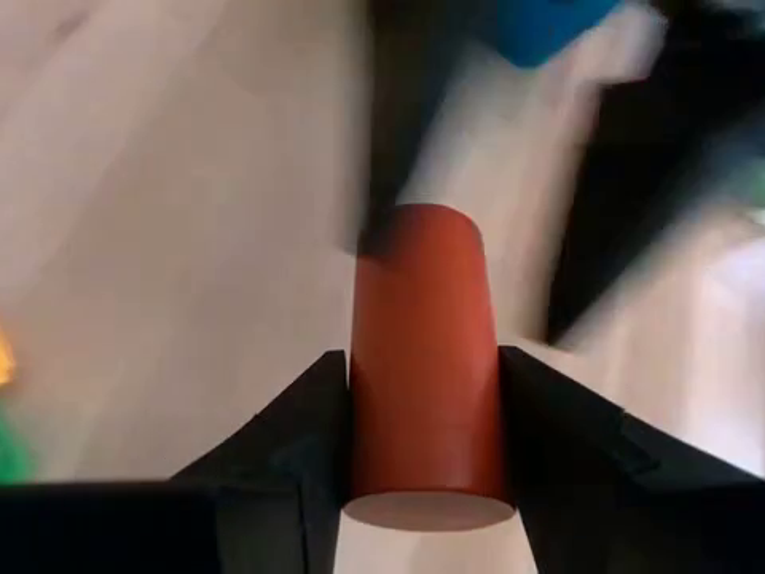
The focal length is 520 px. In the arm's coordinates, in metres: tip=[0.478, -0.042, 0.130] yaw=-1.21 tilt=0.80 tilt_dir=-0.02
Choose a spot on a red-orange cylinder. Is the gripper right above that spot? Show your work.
Red-orange cylinder: pixel (424, 369)
Going straight down, the gripper lands at: (412, 374)
Error right in the picture: about -0.008 m, ignoring height (the point only appears right of the landing spot because of the viewpoint)
Error up in the picture: about -0.003 m
Picture right, in the arm's axes = (cos(yaw), sin(yaw)) = (cos(-1.21), sin(-1.21)) = (0.353, -0.936)
Picture up, in the arm's axes = (-sin(yaw), cos(yaw)) = (0.936, 0.353)
Move = error right * picture right + error up * picture up = -0.008 * (0.353, -0.936) + (-0.003) * (0.936, 0.353) = (-0.006, 0.006) m
Goal = tip + move = (0.478, -0.042) + (-0.006, 0.006) = (0.472, -0.036) m
Length of the move = sqrt((-0.006)^2 + 0.006^2) = 0.008 m
Lined up (within 0.02 m)? 0.008 < 0.02, so yes
